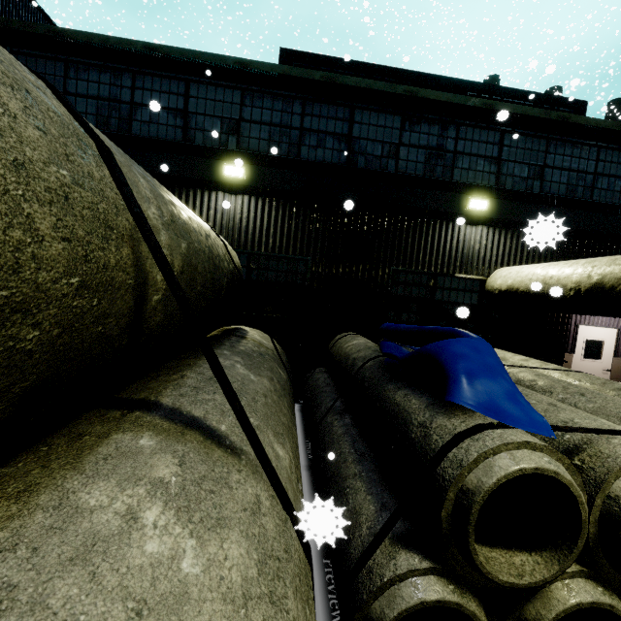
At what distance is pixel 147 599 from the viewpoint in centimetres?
83

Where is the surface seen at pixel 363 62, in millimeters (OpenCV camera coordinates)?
(1747, -8190, 10258)

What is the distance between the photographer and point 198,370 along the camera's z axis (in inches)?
105

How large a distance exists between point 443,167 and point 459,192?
0.77 metres

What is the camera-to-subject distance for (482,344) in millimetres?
3264

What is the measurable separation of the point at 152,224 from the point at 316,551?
3.51m

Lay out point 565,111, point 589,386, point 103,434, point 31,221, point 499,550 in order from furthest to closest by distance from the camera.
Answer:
point 565,111 > point 589,386 > point 499,550 > point 103,434 > point 31,221

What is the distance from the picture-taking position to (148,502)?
1.10 meters

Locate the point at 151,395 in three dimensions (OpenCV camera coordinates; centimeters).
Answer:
(-102, 55, 200)

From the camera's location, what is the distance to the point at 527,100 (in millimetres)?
10820

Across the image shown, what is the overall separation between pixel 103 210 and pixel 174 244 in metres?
0.85

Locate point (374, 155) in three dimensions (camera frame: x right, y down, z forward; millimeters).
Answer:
(1566, -3812, 7648)

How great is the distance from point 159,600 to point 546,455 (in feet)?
7.85

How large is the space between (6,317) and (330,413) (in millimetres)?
4431

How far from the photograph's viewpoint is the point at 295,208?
7422 millimetres

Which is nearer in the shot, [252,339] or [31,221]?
[31,221]

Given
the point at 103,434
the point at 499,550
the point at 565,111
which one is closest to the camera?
the point at 103,434

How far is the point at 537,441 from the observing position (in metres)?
2.13

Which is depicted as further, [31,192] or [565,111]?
[565,111]

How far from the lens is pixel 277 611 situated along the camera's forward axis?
1.09 metres

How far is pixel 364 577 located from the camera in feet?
7.22

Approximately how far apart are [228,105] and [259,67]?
1062mm

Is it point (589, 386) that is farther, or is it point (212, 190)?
point (212, 190)
